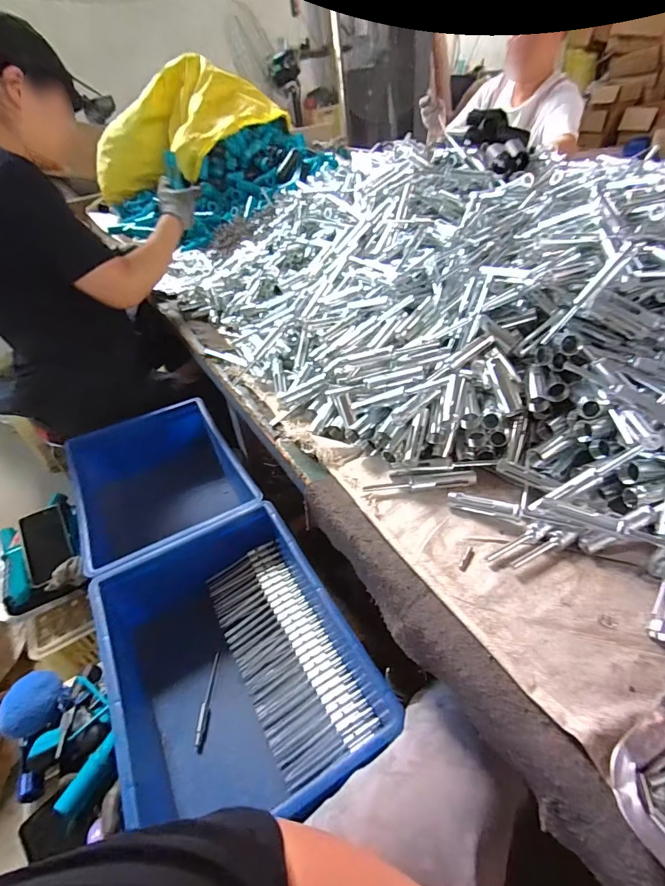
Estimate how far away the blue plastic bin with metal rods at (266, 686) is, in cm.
61.3
